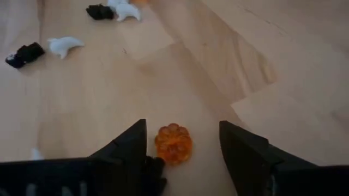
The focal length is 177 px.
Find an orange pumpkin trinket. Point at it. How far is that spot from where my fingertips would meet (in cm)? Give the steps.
Where the fingertips would meet: pixel (191, 130), depth ≈ 11.0 cm
Orange pumpkin trinket: pixel (173, 144), depth ≈ 10.6 cm
Forward = object depth - fingertip depth = 10.6 - 11.0 = -0.4 cm
Right of the fingertips ≈ -1.1 cm
Down from the fingertips ≈ 0.8 cm
Total distance = √(forward² + right² + down²) = √((-0.4)² + (-1.1)² + 0.8²) = 1.4 cm
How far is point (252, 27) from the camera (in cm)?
15.6
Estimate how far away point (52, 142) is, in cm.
13.3
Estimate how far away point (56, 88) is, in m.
0.161
